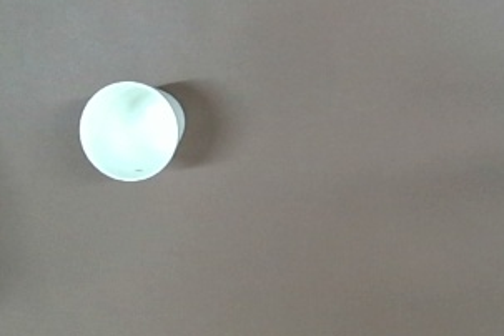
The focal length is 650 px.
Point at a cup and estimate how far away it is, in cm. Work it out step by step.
Pixel: (130, 120)
Opposite edges: (80, 131), (183, 131)
Apparent size = 183 − 80 = 103 px
Real size ≈ 8.0 cm
Depth = focal length × real size ÷ apparent size = 650 × 8.0 ÷ 103 = 50.5 cm
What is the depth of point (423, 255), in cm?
59.5
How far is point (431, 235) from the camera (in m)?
0.593
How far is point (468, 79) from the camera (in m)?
0.574
